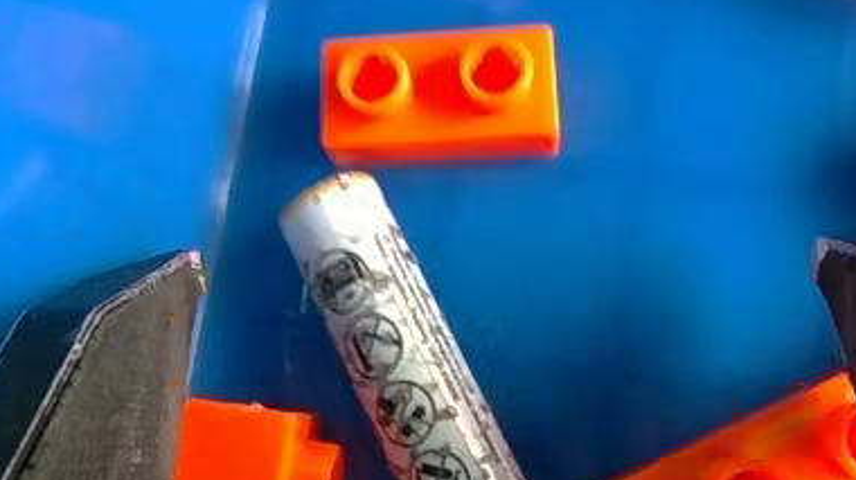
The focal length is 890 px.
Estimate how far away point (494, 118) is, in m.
0.119
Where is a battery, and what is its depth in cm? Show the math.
Position in the image: (406, 370)
Edge pixels: (355, 389), (456, 340)
Size in pixels = √((456 - 355)² + (389 - 340)²) = 112 px
True size ≈ 1.4 cm
Distance from the camera = focal length · true size / size in pixels = 890 · 1.4 / 112 = 11.1 cm
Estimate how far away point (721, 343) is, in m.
0.118
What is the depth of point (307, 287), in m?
0.125
